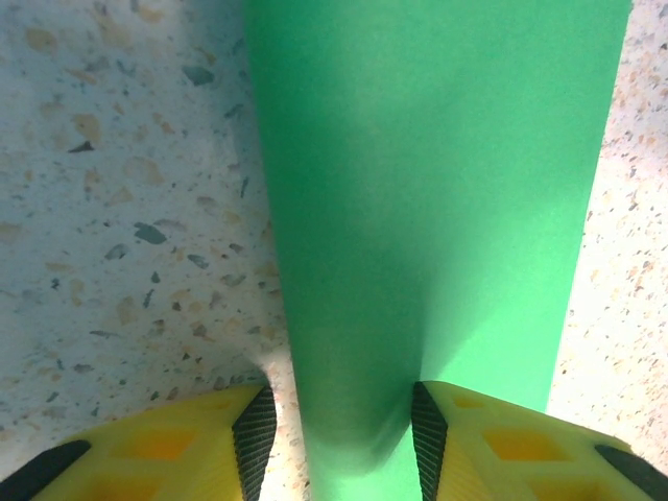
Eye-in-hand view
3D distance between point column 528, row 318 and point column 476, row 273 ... 3 cm
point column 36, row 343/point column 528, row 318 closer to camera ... Point column 36, row 343
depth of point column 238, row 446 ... 7 cm
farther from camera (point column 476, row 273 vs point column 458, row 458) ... Point column 476, row 273
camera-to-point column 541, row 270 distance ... 10 cm
